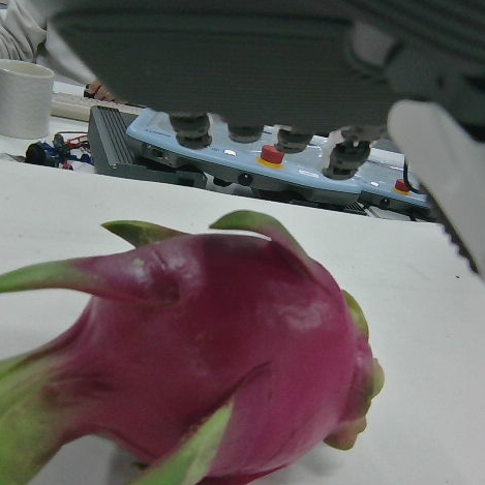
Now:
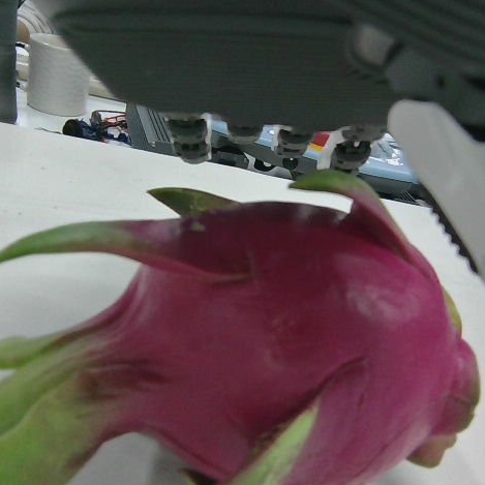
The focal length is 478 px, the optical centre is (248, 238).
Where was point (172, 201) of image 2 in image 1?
[123, 232]
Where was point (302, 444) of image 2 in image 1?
[222, 432]
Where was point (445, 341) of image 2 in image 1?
[344, 345]
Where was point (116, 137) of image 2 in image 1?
[79, 157]
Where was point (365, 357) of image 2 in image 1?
[272, 361]
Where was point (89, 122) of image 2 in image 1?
[52, 144]
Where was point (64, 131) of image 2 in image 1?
[27, 155]
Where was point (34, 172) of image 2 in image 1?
out of view
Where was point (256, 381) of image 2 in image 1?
[185, 385]
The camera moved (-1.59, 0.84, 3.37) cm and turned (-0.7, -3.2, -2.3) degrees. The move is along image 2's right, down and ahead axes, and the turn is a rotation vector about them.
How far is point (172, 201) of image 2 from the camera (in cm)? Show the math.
Same point in image 1: (123, 232)
Lens distortion: small
With the camera's turn undone = (123, 232) rotated by (0.7, 3.2, 2.3) degrees = (152, 222)
Parallax in y = 222 - 201 = 21 px
Pixels from centre = 222 - 238 = -16 px
Depth = (focal length * move down - pixels from centre * move ahead) / parallax = (478 * 0.84 - (-16) * 3.37) / 21 = (401.52 - (-53.92)) / 21 = 455.44 / 21 = 21.7 cm
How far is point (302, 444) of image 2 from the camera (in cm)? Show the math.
Same point in image 1: (222, 432)
Lens distortion: small
With the camera's turn undone = (222, 432) rotated by (0.7, 3.2, 2.3) degrees = (241, 424)
Parallax in x = 241 - 302 = -61 px
Pixels from centre = 241 - 248 = -7 px
Depth = (focal length * move right - pixels from centre * move ahead) / parallax = (478 * (-1.59) - (-7) * 3.37) / (-61) = (-760.02 - (-23.59)) / (-61) = -736.43 / (-61) = 12.1 cm
